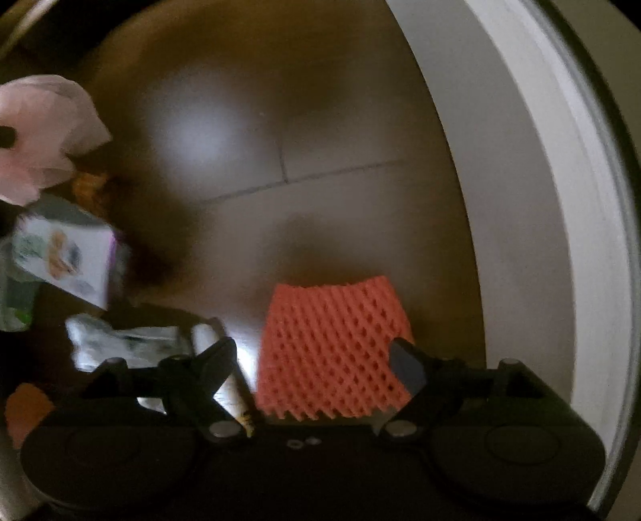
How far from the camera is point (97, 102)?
215mm

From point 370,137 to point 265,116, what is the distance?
3.03 inches

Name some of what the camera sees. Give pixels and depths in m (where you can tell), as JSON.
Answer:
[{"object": "orange foam net", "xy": [333, 345]}, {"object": "floor", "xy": [321, 132], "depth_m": 0.188}, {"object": "printed carton", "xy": [68, 257]}, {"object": "pink mesh", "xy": [44, 132]}, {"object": "white tube-like scrap", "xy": [229, 395], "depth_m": 0.203}, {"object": "white baseboard", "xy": [521, 200]}]

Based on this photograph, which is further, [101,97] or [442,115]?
[101,97]

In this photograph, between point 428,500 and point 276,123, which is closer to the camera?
point 428,500

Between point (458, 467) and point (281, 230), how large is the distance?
0.17 metres

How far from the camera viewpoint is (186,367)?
0.09 metres

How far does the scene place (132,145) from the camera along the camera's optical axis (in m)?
0.21

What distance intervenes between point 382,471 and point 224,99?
24.2cm

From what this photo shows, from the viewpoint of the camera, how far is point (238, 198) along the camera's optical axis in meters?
0.20

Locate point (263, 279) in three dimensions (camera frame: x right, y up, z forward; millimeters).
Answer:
(-31, -5, 198)

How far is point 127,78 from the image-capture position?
8.23 inches

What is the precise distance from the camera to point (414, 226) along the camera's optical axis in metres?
0.18

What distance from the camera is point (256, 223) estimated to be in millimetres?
197

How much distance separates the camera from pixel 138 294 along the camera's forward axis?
213mm

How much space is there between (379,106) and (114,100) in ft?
0.83

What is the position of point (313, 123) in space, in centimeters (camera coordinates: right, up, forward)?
(0.3, 10.4, 18.8)

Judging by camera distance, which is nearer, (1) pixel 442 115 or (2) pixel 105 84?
(1) pixel 442 115
